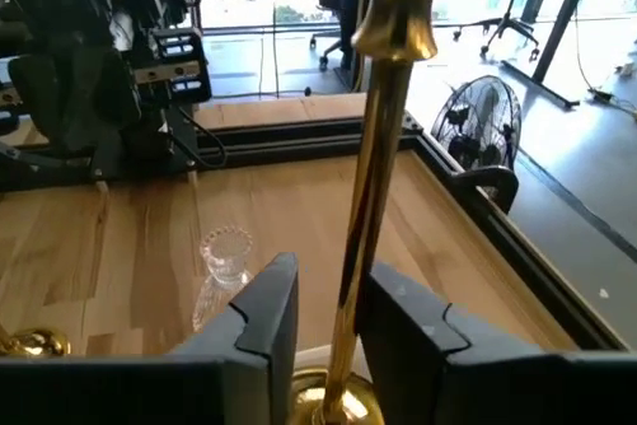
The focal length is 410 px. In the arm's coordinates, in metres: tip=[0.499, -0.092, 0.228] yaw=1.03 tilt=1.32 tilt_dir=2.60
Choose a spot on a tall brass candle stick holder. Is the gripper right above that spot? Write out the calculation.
Tall brass candle stick holder: pixel (373, 158)
Going straight down, the gripper lands at: (318, 403)
Offset right in the picture ≈ 0.002 m
Offset up in the picture ≈ -0.019 m (measured parallel to the ground, though from here the point appears above the landing spot)
Picture right, in the arm's axes = (cos(yaw), sin(yaw)) = (cos(1.03), sin(1.03)) = (0.515, 0.857)
Picture up, in the arm's axes = (-sin(yaw), cos(yaw)) = (-0.857, 0.515)
Move = offset right × picture right + offset up × picture up = 0.002 × (0.515, 0.857) + (-0.019) × (-0.857, 0.515) = (0.017, -0.008) m
Target = tip + move = (0.499, -0.092) + (0.017, -0.008) = (0.516, -0.100) m
Length of the move = √(0.017² + (-0.008)²) = 0.019 m
Lined up (within 0.02 m)? 0.019 < 0.02, so yes
